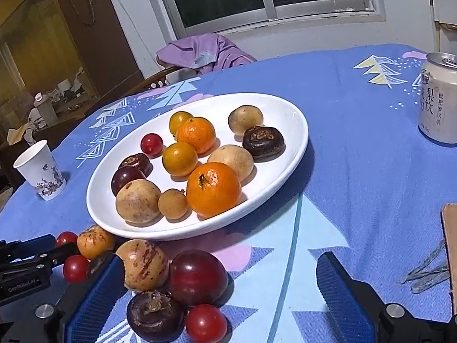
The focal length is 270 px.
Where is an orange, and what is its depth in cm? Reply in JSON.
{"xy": [214, 187], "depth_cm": 20.4}
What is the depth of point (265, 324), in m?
0.157
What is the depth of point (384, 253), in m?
0.163
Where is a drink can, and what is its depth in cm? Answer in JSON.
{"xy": [438, 111], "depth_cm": 20.1}
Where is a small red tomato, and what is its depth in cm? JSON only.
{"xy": [206, 325], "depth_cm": 14.6}
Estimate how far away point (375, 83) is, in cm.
35.1
